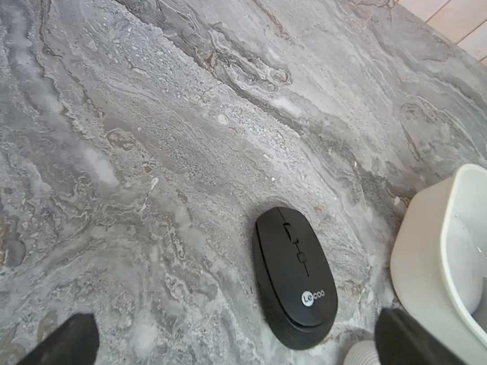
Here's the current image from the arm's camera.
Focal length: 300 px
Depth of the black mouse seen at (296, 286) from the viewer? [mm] Approx. 210 mm
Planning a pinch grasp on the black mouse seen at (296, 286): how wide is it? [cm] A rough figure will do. Approx. 6 cm
